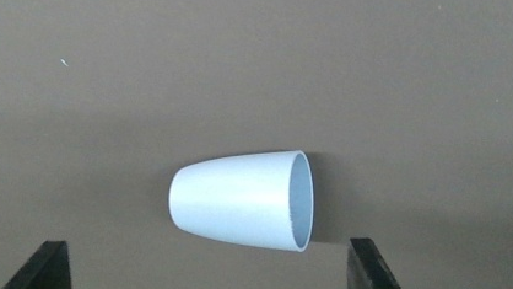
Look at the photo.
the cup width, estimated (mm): 69
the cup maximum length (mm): 119
